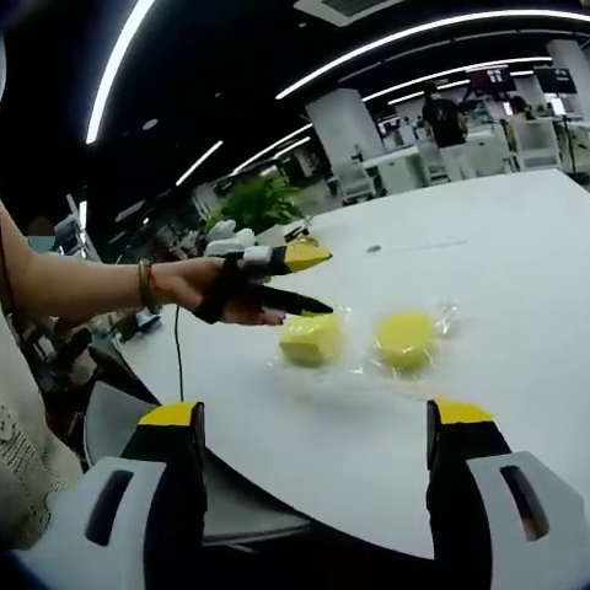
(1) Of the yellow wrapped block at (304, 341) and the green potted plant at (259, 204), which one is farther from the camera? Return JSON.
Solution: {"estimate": "green potted plant"}
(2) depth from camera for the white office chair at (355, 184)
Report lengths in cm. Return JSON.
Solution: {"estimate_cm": 339.5}
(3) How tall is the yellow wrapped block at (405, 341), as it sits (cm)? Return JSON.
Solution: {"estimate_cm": 3.8}
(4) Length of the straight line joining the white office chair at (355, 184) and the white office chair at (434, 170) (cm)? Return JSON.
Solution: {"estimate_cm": 114.4}
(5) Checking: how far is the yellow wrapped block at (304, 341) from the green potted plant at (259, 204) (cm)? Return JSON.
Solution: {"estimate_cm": 64.4}
